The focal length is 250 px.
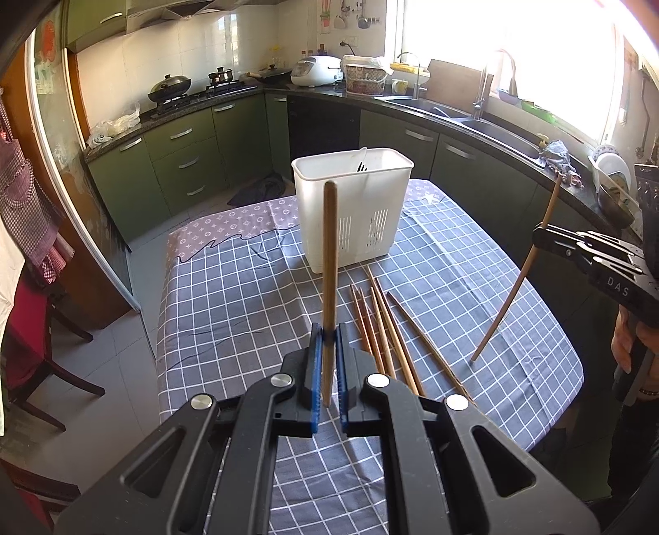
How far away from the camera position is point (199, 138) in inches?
52.59

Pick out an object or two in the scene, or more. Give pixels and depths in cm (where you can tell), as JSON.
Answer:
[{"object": "wooden chopstick", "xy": [330, 255]}, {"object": "white plastic utensil holder", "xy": [352, 206], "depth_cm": 29.6}, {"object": "table", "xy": [231, 288], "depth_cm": 35.4}]

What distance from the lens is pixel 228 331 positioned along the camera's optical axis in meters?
0.307

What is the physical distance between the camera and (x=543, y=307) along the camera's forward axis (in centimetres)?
32.0

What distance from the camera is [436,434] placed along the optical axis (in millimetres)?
62

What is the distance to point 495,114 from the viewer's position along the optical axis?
91.8 cm

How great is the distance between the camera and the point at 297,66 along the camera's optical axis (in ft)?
3.872

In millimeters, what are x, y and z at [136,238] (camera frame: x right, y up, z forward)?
(-1351, 221, 1420)

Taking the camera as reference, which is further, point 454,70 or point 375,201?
point 454,70

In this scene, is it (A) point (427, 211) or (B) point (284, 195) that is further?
(B) point (284, 195)

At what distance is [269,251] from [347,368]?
33.9 cm

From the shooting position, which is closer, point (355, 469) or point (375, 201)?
point (355, 469)

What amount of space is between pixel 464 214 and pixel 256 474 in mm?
570

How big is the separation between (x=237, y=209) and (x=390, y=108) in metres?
0.787

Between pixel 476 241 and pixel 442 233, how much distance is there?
2.89 inches

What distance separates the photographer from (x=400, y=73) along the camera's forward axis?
3.773 feet

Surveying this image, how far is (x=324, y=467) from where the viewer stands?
0.653 feet

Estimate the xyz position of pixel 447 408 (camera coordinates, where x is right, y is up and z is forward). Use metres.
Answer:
(0.035, -0.041, 0.060)
